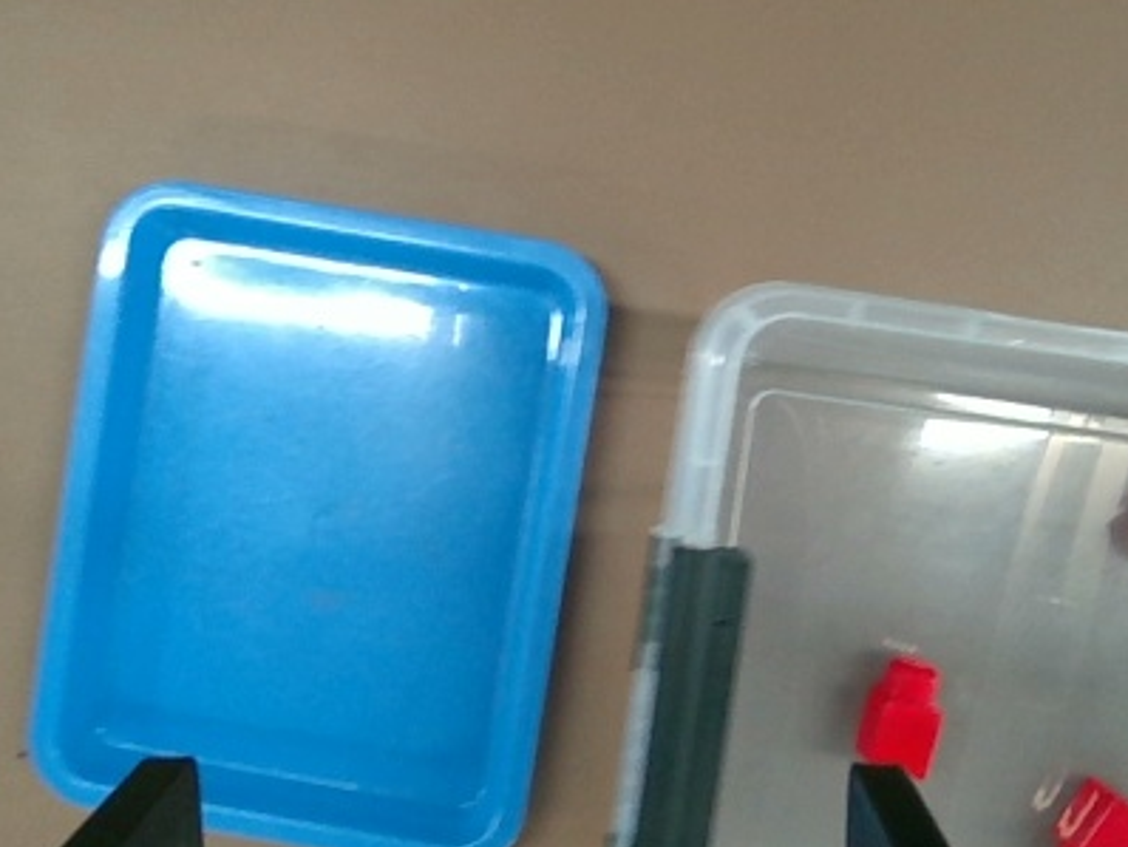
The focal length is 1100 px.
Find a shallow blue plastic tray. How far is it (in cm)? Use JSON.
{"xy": [335, 412], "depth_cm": 59.1}
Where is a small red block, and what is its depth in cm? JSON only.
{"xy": [902, 718], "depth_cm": 55.4}
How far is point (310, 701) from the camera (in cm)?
59.7
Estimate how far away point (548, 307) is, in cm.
58.5
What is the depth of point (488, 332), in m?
0.59
